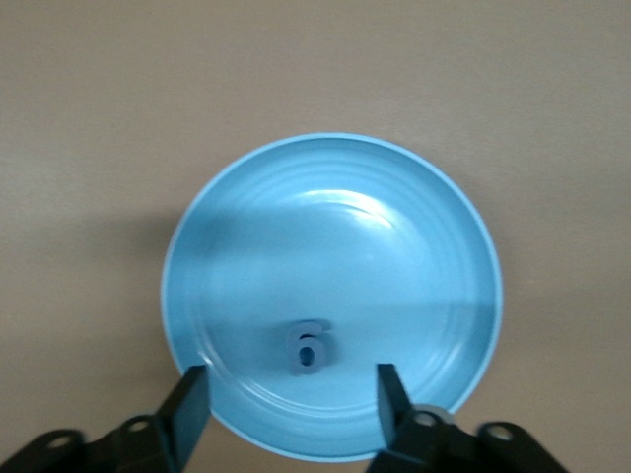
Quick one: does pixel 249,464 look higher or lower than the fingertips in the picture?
Lower.
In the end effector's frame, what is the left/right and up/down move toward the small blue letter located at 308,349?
Right by 0.006 m, then down by 0.020 m.
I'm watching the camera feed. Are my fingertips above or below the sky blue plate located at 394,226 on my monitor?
Below.
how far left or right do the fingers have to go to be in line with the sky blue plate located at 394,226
Right by 0.058 m.
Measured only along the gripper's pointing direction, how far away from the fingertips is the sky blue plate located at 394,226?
0.075 m.
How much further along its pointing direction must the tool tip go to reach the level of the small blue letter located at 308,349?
0.077 m.
